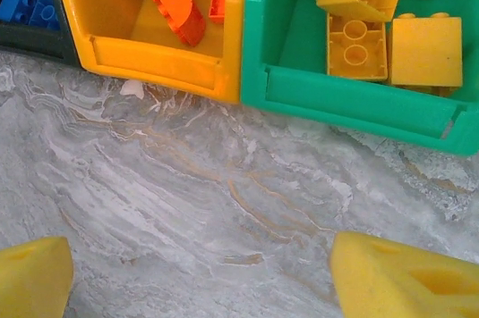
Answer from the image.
Query: Suppose the planner mirrors the frame horizontally. Which side, left or right, holds the green bin located at (339, 96)?
Result: Left.
Query: Which side edge of the image, left or right, would the black bin located at (9, 38) reach first if pushed sideways along the shortest route out?
Result: Left.
